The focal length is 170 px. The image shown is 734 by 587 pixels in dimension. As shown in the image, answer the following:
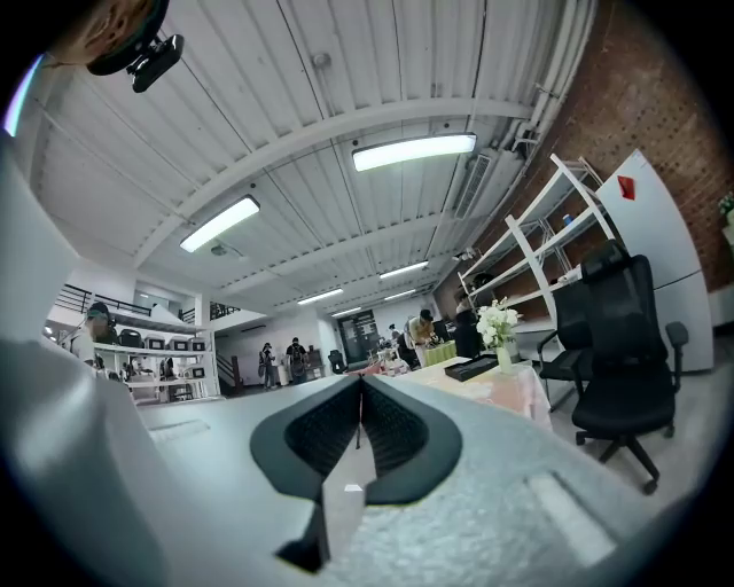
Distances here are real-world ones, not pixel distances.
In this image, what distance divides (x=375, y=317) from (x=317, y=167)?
4.358m

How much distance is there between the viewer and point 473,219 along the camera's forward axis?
3199 millimetres

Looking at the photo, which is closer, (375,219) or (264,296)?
(375,219)

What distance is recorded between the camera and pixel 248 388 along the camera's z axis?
14.013ft

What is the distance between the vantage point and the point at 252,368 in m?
4.430

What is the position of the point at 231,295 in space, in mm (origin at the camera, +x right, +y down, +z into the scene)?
(-3115, 148, 3513)

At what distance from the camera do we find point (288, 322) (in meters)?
4.863

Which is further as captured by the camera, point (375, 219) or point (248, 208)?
point (375, 219)

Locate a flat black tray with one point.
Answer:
(474, 367)

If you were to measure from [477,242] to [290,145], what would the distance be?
4021 mm

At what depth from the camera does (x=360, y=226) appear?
2.771 meters

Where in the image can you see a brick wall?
(643, 110)

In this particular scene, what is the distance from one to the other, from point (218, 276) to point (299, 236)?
201.0 centimetres

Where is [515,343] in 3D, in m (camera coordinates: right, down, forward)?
(2.371, 0.845, 2.098)

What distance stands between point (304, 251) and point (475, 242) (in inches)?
149.18

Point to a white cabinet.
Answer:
[670,236]

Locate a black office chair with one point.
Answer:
(626, 367)

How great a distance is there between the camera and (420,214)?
112.25 inches

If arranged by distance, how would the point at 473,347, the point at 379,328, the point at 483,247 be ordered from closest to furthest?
1. the point at 473,347
2. the point at 483,247
3. the point at 379,328

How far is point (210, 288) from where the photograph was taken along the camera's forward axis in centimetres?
302.2

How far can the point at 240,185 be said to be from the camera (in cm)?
148.2
